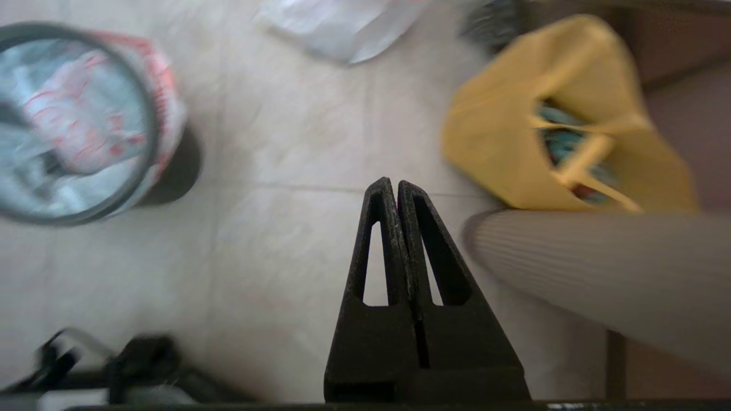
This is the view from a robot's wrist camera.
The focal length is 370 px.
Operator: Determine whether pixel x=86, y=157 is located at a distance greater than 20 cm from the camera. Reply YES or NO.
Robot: YES
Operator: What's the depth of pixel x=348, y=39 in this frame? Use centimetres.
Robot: About 69.8 cm
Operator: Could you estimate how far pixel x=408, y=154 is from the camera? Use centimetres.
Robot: About 77.9 cm
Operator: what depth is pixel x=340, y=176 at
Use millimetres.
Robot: About 765 mm
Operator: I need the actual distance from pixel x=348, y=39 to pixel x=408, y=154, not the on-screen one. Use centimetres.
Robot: About 25.5 cm
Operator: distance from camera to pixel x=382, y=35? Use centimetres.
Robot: About 70.7 cm
